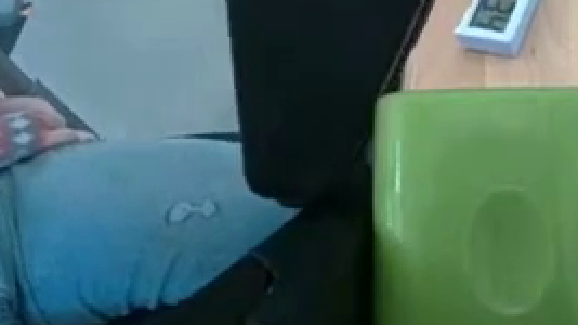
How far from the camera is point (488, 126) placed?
8.1cm

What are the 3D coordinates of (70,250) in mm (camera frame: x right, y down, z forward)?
(-210, 84, 771)

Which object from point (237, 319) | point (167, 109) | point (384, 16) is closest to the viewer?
point (237, 319)

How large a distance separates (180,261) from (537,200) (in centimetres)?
67.7

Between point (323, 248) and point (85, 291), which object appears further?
point (85, 291)

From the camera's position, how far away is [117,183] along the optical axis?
78.2 cm

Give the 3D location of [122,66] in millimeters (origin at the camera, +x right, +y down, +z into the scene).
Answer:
(-395, -239, 1815)

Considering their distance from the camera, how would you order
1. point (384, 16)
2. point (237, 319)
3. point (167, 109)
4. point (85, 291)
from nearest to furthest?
point (237, 319) → point (384, 16) → point (85, 291) → point (167, 109)

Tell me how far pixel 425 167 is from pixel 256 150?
0.023 meters

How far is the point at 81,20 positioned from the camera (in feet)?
6.528

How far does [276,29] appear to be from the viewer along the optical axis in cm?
9.0

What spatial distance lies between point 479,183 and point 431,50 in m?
0.335

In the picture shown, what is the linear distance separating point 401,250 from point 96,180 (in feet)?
2.429

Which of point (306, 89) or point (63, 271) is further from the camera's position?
point (63, 271)

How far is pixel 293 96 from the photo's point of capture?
92 mm

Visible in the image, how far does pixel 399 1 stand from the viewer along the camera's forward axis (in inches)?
3.45

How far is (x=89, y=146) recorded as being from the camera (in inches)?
33.48

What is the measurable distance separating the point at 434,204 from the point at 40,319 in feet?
2.538

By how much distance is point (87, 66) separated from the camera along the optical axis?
1883 mm

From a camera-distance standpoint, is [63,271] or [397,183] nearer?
[397,183]

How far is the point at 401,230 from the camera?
8.3 cm

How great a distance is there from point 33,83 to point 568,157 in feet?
3.090

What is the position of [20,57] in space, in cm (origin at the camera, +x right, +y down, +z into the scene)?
(-70.0, -28.7, 203.5)
